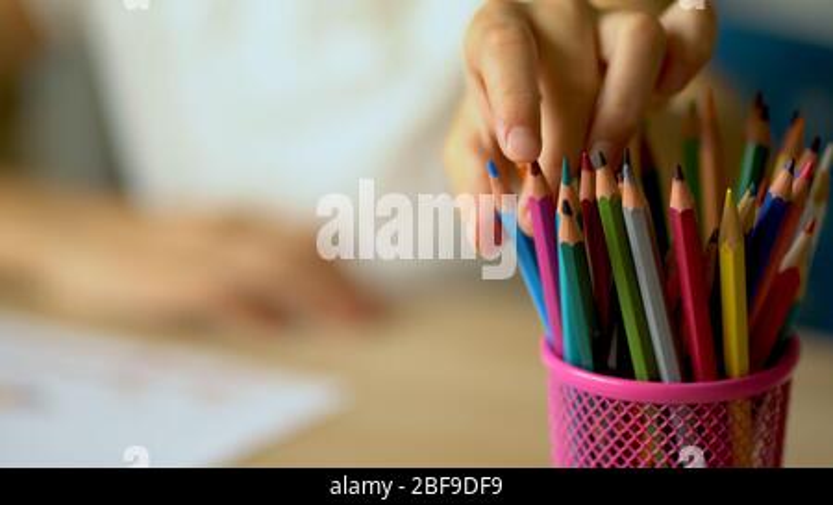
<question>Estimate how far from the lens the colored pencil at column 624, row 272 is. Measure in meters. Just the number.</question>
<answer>0.530</answer>
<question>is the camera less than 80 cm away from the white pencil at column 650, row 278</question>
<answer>Yes</answer>
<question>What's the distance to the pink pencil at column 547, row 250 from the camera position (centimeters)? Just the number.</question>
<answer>54.1</answer>
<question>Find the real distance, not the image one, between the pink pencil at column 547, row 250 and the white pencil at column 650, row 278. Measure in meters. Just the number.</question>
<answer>0.033</answer>
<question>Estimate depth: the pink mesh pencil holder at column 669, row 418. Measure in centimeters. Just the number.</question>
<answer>54.6</answer>
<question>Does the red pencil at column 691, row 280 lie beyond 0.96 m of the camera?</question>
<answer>No</answer>
